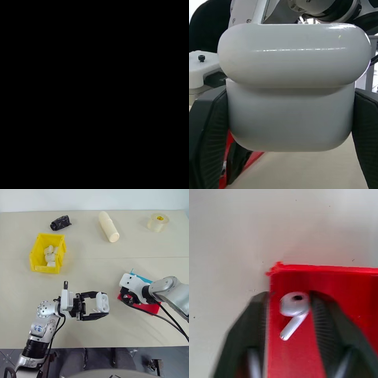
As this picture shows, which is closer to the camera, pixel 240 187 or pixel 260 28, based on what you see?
pixel 260 28

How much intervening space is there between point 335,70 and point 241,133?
1.68 inches

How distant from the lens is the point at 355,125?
0.300 ft

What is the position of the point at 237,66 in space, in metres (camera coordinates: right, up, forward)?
(-0.015, 0.009, 0.074)

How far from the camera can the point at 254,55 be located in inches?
2.84

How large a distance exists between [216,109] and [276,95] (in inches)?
0.85

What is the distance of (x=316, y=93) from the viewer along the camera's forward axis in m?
0.082

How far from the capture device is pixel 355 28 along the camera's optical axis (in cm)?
7.8

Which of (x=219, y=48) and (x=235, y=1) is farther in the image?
(x=235, y=1)

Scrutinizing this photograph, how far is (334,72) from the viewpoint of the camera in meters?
0.075

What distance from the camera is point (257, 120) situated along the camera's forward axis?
0.084 m

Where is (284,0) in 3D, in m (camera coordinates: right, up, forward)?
(0.001, 0.091, 0.210)

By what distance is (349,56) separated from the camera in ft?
0.242

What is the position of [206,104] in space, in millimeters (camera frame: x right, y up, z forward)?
(-26, -3, 75)

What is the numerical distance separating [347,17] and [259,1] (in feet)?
0.456

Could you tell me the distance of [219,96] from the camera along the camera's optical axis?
80 millimetres

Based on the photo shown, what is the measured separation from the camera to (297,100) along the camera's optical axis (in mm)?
83

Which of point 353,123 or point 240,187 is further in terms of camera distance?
point 240,187

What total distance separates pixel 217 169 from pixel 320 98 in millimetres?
43

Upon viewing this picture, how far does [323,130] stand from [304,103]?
0.043 ft

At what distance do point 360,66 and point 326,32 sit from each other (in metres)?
0.016
